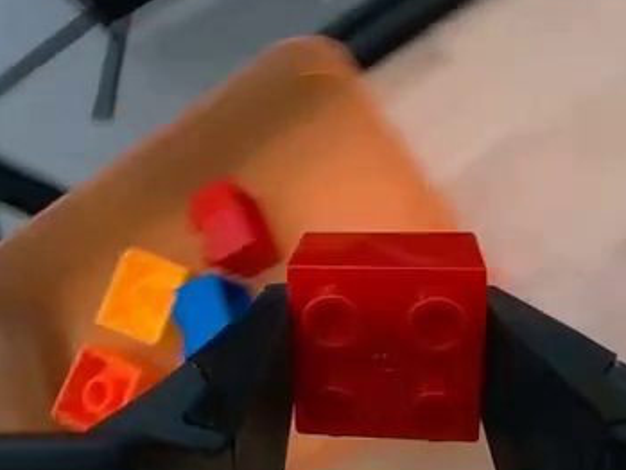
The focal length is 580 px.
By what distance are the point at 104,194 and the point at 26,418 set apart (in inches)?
3.86

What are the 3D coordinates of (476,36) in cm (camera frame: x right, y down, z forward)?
(7.1, -8.6, 24.8)

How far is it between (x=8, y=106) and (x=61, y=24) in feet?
0.886

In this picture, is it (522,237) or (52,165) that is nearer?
(522,237)

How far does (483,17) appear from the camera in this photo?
249mm

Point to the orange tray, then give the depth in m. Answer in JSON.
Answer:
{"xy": [63, 307], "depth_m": 0.269}

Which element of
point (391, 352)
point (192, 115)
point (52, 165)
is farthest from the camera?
point (52, 165)

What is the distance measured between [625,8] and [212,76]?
1.220 m

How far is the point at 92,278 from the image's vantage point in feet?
0.870

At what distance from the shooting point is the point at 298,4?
1326 mm

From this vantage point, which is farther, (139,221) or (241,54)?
(241,54)

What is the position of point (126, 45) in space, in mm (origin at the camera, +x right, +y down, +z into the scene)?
(-479, -486, 1482)

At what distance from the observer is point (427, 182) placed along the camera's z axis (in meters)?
0.234

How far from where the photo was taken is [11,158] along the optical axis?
1.508 metres

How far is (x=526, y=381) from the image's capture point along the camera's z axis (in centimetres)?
7.4

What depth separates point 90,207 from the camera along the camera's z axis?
221mm

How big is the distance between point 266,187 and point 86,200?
0.254 feet

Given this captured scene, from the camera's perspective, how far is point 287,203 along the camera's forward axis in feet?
0.840
